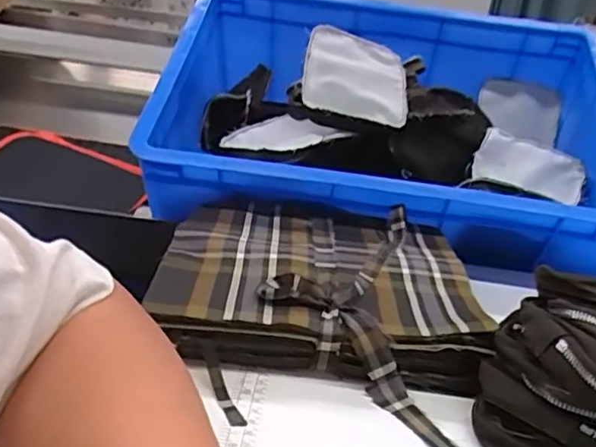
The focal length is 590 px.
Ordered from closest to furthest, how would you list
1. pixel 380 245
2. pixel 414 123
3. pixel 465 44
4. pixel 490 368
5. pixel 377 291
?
1. pixel 490 368
2. pixel 377 291
3. pixel 380 245
4. pixel 414 123
5. pixel 465 44

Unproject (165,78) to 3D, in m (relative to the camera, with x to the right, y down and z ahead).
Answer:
(-0.142, -0.154, 0.651)

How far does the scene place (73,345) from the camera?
280mm

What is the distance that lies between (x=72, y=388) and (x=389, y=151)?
0.472 m

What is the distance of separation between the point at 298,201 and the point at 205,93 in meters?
0.258

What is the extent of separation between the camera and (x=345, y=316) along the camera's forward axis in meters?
0.413

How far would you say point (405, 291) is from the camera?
46.7 cm

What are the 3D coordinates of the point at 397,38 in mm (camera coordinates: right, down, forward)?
(139, -257, 841)

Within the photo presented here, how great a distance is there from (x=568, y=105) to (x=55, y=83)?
0.827 meters

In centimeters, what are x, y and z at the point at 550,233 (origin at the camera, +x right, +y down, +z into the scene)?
(25.4, 1.0, 58.9)

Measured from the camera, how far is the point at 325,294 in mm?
422

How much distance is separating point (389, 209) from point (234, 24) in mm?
385

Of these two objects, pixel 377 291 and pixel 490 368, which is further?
pixel 377 291

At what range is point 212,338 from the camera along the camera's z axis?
0.401 meters

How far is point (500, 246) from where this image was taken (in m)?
0.614

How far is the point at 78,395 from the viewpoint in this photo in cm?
26.2

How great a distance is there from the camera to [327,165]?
0.574 m

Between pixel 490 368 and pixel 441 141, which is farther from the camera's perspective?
pixel 441 141

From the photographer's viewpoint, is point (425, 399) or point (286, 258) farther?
point (286, 258)

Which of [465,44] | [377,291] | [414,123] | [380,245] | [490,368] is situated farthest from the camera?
[465,44]

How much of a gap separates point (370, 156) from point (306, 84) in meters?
0.103

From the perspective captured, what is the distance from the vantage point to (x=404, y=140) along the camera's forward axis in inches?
26.02

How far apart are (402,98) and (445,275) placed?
0.818 feet
